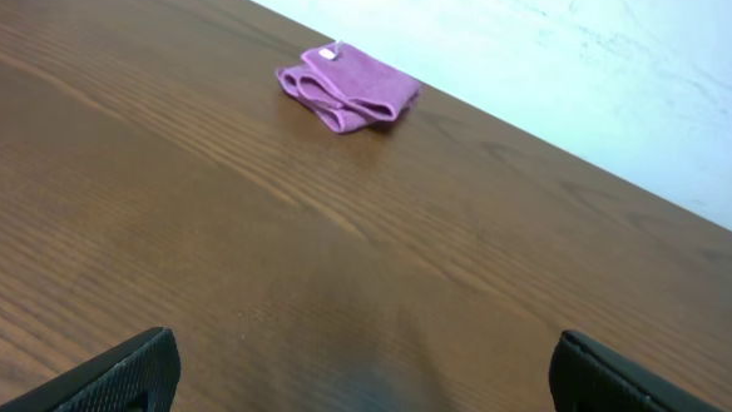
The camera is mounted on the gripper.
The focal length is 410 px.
Of the spot at (166,162) and the spot at (663,105), is the latter farther from the camera? -> Yes.
farther from camera: the spot at (199,293) or the spot at (454,231)? -> The spot at (454,231).
The spot at (159,263) — depth? Round it. Don't use digits. -> Ten inches.
Camera-to-spot at (553,1) range? Round it. Don't use digits. -> Twenty inches.
